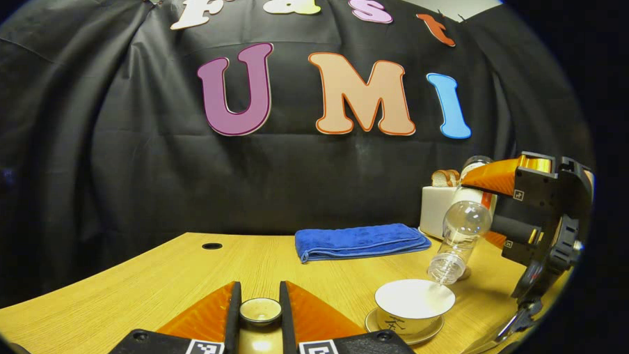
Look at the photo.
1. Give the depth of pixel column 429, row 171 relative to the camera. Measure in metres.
About 0.691 metres
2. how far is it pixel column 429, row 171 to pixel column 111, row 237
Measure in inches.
About 39.8 inches
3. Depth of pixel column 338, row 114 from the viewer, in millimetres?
About 652 millimetres
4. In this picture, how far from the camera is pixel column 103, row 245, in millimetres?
About 372 millimetres
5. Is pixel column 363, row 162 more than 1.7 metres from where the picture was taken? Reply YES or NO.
NO
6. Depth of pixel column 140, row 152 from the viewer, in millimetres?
About 508 millimetres
